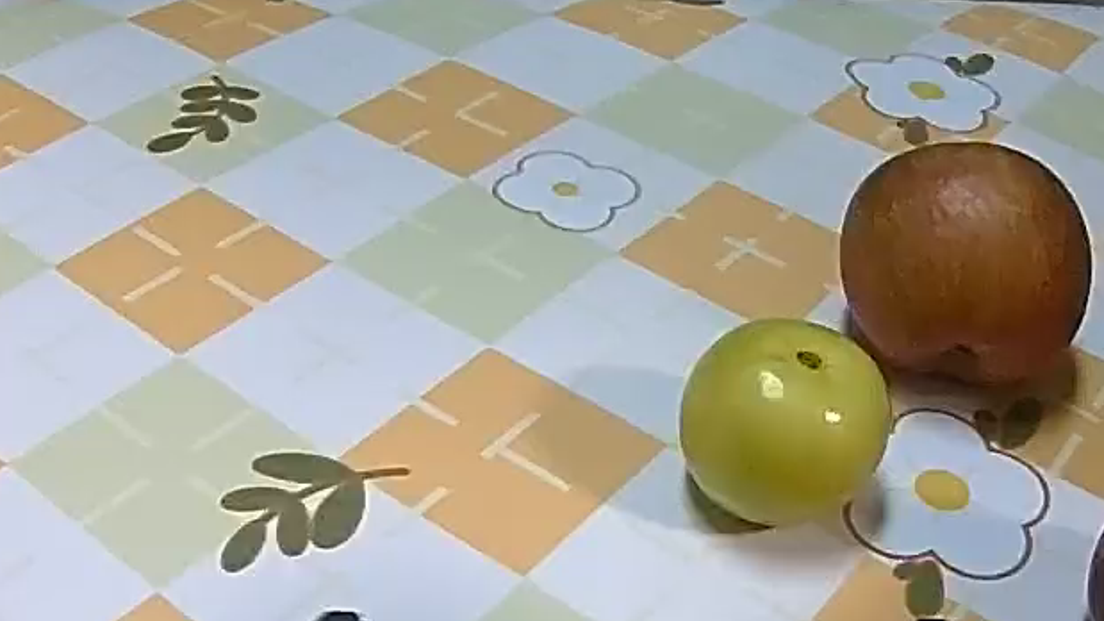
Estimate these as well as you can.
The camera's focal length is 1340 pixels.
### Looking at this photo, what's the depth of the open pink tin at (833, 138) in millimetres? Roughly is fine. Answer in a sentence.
I can't answer that: there isn't an open pink tin in the photo.

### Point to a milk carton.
This photo doesn't show any milk carton.

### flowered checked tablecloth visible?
yes

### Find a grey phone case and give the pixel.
No grey phone case in view, so I can't say.

